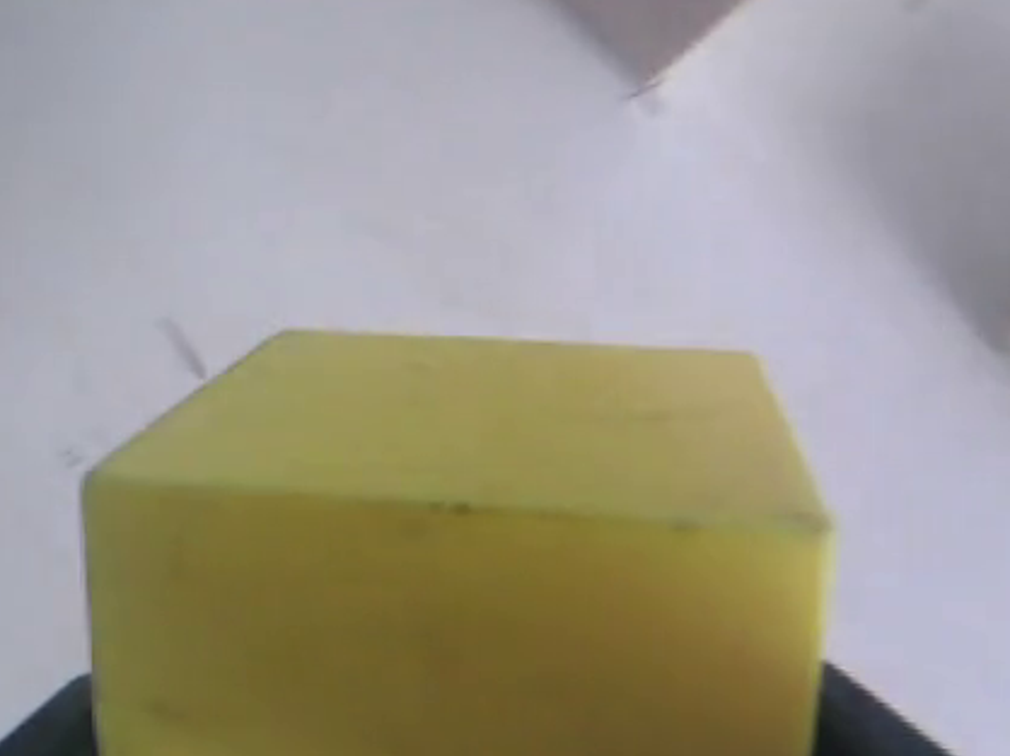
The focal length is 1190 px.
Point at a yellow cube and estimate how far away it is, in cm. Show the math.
Position in the image: (457, 609)
Edge pixels: (97, 691), (815, 691)
Apparent span = 815 - 97 = 718 px
Physical span ≈ 5.7 cm
Distance from the camera = focal length · physical span / apparent span = 1190 · 5.7 / 718 = 9.4 cm
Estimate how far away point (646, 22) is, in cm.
22.7
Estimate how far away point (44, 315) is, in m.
0.25
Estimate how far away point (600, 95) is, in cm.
24.8
